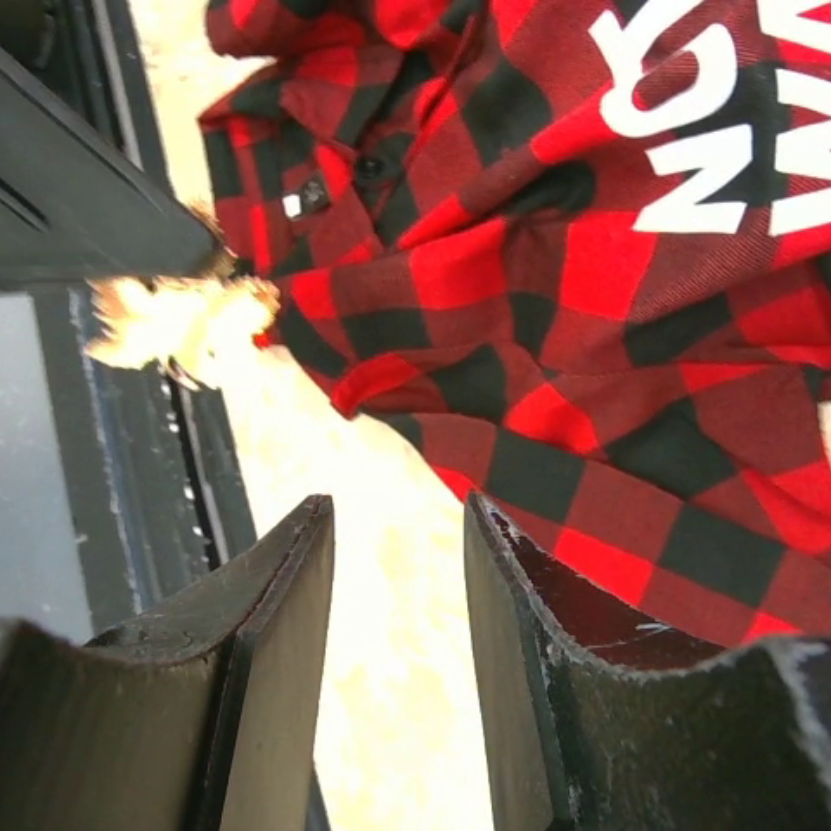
What's the fingertip-to-target distance if the target is the plaid? Report lengths in centimeters. Digits only. Answer: 12.8
What's the fingertip-to-target distance if the target is the white lettering at [721, 154]? Report lengths in centimeters. Digits only. Answer: 14.7
